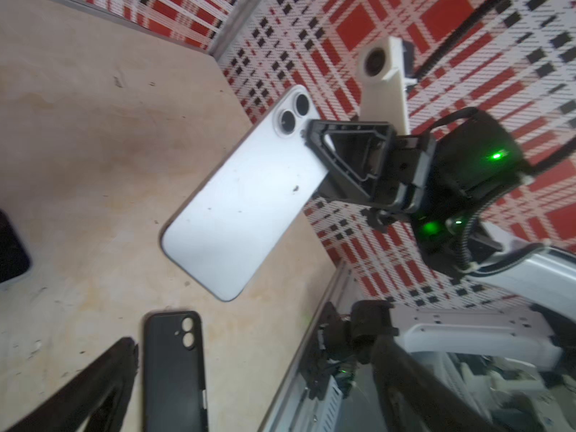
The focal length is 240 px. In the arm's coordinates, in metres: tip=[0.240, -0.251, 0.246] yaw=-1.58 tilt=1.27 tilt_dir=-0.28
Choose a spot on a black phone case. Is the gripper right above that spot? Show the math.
Black phone case: at (175, 410)
Spot straight below the gripper: (91, 405)
Gap right in the picture: about 0.089 m
Gap up in the picture: about 0.000 m
Picture right, in the arm's axes = (cos(yaw), sin(yaw)) = (cos(-1.58), sin(-1.58)) = (-0.009, -1.000)
Picture up, in the arm's axes = (-sin(yaw), cos(yaw)) = (1.000, -0.009)
Move = gap right * picture right + gap up * picture up = 0.089 * (-0.009, -1.000) + 0.000 * (1.000, -0.009) = (-0.001, -0.089) m
New position = tip + move = (0.240, -0.251) + (-0.001, -0.089) = (0.239, -0.340) m
Length of the move = sqrt((-0.001)^2 + (-0.089)^2) = 0.089 m
Lined up (within 0.02 m)? 0.089 >= 0.02, so no
